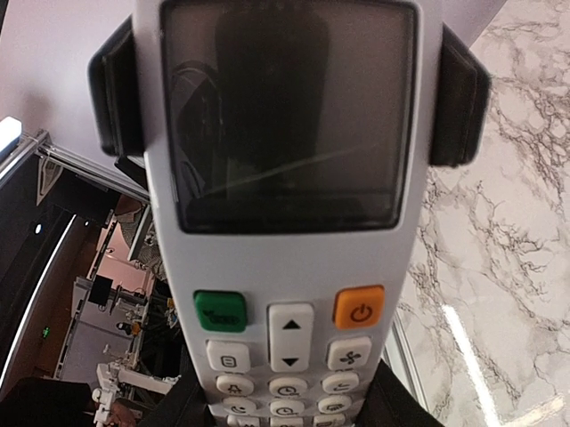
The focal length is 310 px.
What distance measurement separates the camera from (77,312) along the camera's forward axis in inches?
114.99

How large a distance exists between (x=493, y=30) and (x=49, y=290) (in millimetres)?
4743

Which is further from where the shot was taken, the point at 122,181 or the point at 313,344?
the point at 122,181

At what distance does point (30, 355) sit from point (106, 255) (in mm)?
1802

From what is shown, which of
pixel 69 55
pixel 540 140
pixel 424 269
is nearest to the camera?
pixel 540 140

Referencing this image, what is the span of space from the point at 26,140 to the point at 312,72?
32.10 inches

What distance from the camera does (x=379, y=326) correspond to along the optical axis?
6.3 centimetres

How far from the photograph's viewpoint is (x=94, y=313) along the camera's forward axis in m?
3.02

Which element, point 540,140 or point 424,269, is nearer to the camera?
point 540,140

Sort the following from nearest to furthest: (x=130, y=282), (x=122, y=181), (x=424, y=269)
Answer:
1. (x=424, y=269)
2. (x=122, y=181)
3. (x=130, y=282)

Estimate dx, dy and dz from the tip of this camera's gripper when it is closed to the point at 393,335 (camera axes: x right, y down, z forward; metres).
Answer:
(0.175, 0.141, 0.331)

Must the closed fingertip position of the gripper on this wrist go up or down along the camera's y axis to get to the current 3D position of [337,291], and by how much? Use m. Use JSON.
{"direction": "up", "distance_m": 0.035}

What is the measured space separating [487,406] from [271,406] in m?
0.35

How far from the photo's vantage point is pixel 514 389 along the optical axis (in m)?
0.23

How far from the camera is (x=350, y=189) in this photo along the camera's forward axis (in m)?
0.05

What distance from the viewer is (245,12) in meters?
0.04

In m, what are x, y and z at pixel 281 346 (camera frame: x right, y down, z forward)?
(0.001, 0.030, 0.064)

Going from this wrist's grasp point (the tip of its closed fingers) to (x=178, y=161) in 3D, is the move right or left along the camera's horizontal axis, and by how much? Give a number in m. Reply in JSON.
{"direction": "left", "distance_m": 0.019}

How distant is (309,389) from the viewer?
7.2 cm

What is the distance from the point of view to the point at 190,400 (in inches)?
2.53

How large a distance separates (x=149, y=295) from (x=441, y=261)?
10.943ft

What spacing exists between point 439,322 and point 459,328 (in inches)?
1.34

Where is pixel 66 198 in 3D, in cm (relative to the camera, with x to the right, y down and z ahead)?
(-64.7, -3.8, 78.6)

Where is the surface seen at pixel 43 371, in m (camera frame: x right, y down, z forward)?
(-3.037, 2.072, 2.779)

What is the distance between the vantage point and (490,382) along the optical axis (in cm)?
26.3

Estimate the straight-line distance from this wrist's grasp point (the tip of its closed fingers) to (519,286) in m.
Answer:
0.35
